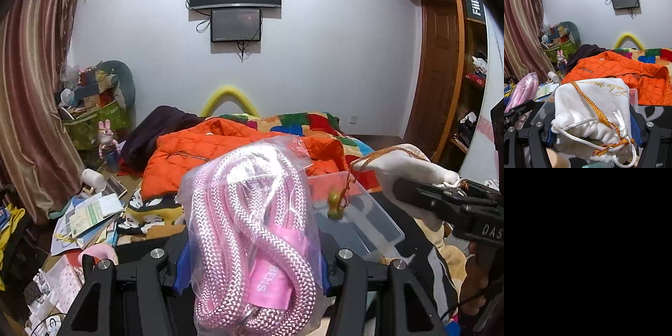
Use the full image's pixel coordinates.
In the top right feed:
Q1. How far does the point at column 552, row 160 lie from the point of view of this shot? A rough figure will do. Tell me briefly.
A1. It's 0.16 meters away.

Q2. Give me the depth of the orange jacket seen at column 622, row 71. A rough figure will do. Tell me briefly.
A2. Approximately 0.54 meters.

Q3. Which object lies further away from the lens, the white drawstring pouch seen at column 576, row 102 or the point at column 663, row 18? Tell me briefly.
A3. I'd go with the point at column 663, row 18.

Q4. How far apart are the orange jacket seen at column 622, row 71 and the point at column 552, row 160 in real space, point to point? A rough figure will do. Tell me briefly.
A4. Around 0.51 meters.

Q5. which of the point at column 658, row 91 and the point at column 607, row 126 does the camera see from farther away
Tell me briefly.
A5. I'd go with the point at column 658, row 91.

